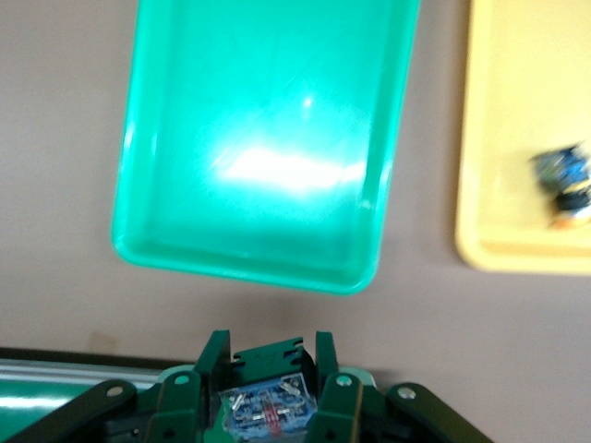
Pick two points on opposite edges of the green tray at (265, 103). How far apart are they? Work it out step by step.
Physical size ≈ 25.0 cm
Edges: (127, 116), (393, 148)
Apparent size = √((393 − 127)² + (148 − 116)²) = 268 px
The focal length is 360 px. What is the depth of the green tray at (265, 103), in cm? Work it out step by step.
Distance = focal length × physical size ÷ apparent size = 360 × 25.0 ÷ 268 = 33.6 cm
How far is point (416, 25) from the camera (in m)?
0.348
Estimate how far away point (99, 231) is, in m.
0.357
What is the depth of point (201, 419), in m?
0.114
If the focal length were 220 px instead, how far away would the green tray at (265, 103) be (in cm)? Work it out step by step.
Distance = focal length × physical size ÷ apparent size = 220 × 25.0 ÷ 268 = 20.5 cm
